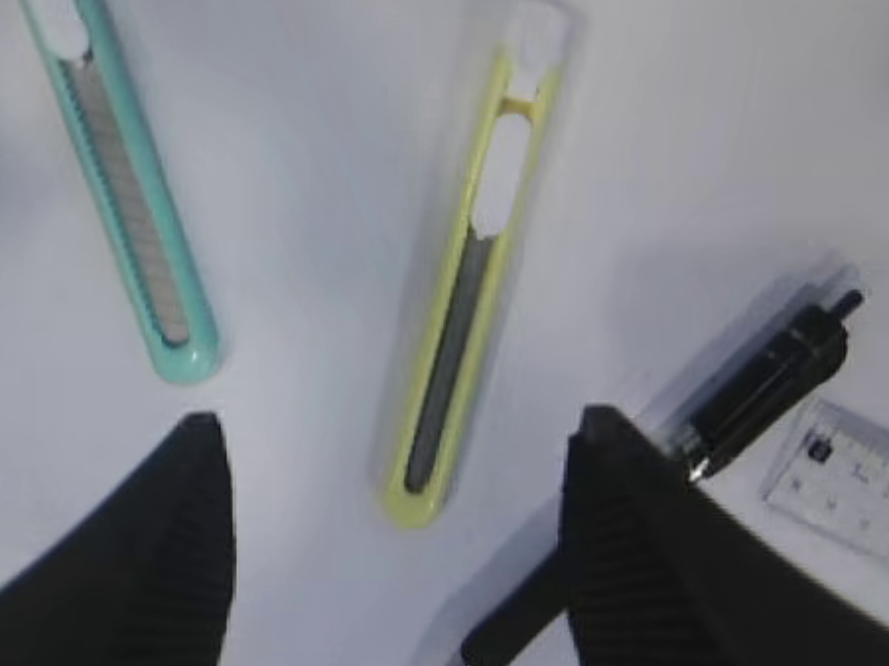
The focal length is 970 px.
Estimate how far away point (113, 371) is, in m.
0.235
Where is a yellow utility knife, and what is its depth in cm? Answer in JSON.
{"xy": [470, 265], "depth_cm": 22.6}
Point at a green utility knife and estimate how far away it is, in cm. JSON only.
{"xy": [93, 97], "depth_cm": 21.7}
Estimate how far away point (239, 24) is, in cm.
22.3
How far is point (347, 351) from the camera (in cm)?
23.7
